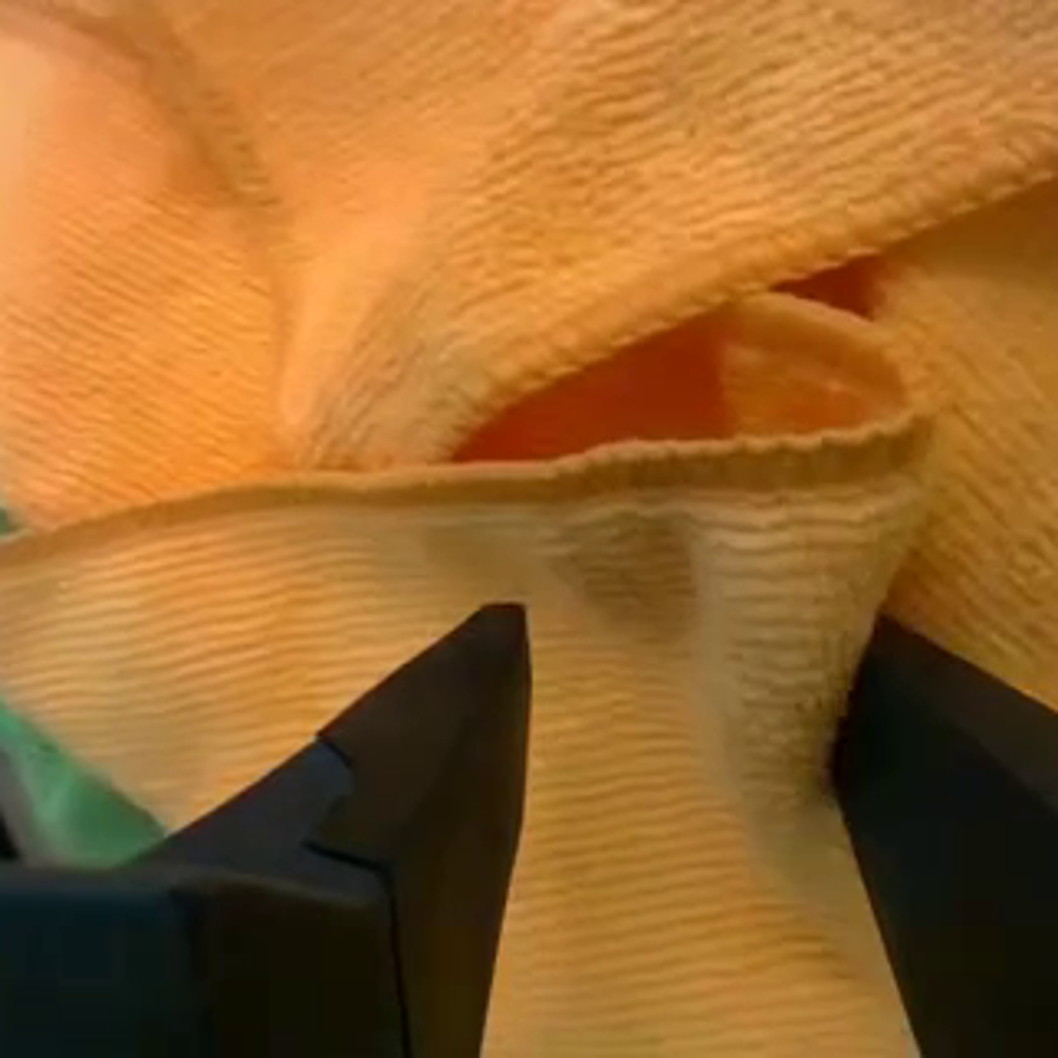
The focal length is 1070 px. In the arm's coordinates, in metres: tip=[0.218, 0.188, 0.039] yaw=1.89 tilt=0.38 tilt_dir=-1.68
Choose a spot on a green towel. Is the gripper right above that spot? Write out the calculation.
Green towel: pixel (100, 829)
Spot straight below the gripper: (690, 661)
Error right in the image ~ -0.120 m
Error up in the image ~ -0.060 m
Image right, in the arm's axes = (cos(yaw), sin(yaw)) = (cos(1.89), sin(1.89)) = (-0.314, 0.949)
Image up, in the arm's axes = (-sin(yaw), cos(yaw)) = (-0.949, -0.314)
Move = error right * image right + error up * image up = -0.120 * (-0.314, 0.949) + (-0.060) * (-0.949, -0.314) = (0.095, -0.095) m
New position = tip + move = (0.218, 0.188) + (0.095, -0.095) = (0.313, 0.093) m
Distance to move = sqrt(0.095**2 + (-0.095)**2) = 0.134 m
Lined up (within 0.02 m)? 0.134 >= 0.02, so no
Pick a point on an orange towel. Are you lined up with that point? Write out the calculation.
Orange towel: pixel (303, 188)
Spot straight below the gripper: (690, 661)
Error right in the image ~ -0.059 m
Error up in the image ~ 0.050 m
Image right, in the arm's axes = (cos(yaw), sin(yaw)) = (cos(1.89), sin(1.89)) = (-0.314, 0.949)
Image up, in the arm's axes = (-sin(yaw), cos(yaw)) = (-0.949, -0.314)
Move = error right * image right + error up * image up = -0.059 * (-0.314, 0.949) + 0.050 * (-0.949, -0.314) = (-0.029, -0.072) m
New position = tip + move = (0.218, 0.188) + (-0.029, -0.072) = (0.189, 0.116) m
Distance to move = sqrt((-0.029)**2 + (-0.072)**2) = 0.078 m
Lined up (within 0.02 m)? 0.078 >= 0.02, so no
